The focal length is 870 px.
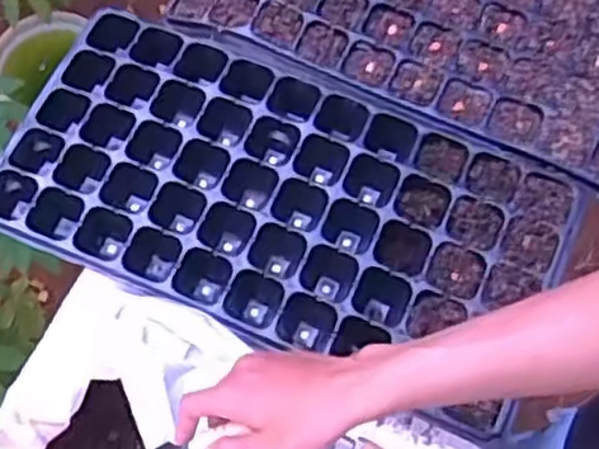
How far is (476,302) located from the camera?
80.5 centimetres

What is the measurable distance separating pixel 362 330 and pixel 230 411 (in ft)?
0.74

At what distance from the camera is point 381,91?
89.4 centimetres

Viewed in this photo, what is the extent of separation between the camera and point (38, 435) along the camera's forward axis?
62.1cm

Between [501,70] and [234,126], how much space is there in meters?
0.28

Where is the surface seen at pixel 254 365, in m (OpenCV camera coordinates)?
(-0.031, 0.095, 0.591)

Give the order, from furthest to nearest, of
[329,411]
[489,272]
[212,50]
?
[212,50]
[489,272]
[329,411]

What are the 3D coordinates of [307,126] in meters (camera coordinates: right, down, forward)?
(0.008, -0.099, 0.873)

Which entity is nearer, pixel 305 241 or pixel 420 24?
pixel 305 241

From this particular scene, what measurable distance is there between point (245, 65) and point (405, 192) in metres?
0.21

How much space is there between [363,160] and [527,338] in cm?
38.2

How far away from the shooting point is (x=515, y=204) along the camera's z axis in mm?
845

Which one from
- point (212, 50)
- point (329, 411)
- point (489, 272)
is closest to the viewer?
point (329, 411)

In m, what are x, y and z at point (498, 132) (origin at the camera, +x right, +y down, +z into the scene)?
(0.196, -0.092, 0.881)

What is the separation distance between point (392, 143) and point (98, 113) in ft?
0.98

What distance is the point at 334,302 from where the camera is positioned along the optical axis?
0.80 meters

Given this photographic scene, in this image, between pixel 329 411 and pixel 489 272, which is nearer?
pixel 329 411

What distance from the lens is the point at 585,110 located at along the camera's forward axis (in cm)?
89.8

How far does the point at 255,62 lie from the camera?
2.958 ft

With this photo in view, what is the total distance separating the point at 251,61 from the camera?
902mm

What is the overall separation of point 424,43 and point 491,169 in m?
0.16

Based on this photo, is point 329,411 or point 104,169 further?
point 104,169

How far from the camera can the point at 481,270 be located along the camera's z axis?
81.7 centimetres
